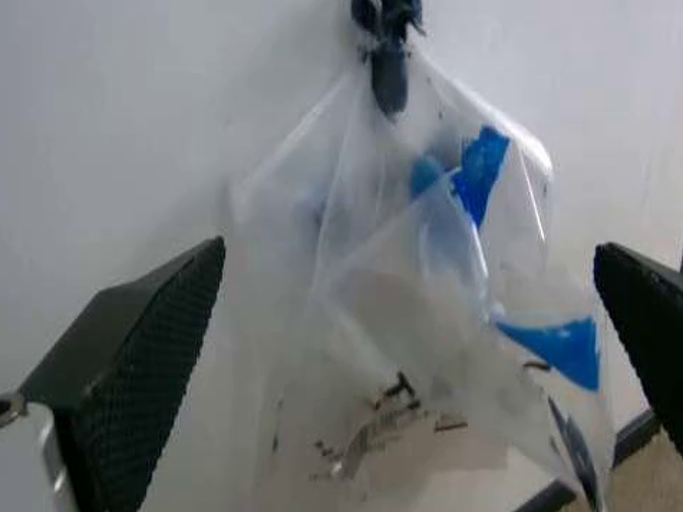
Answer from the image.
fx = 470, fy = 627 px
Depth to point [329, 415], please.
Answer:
Somewhere near 47.5 cm.
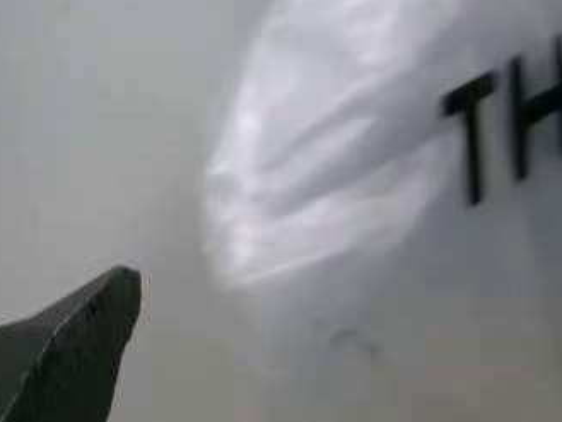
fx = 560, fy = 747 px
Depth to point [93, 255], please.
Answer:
Somewhere near 27.9 cm.
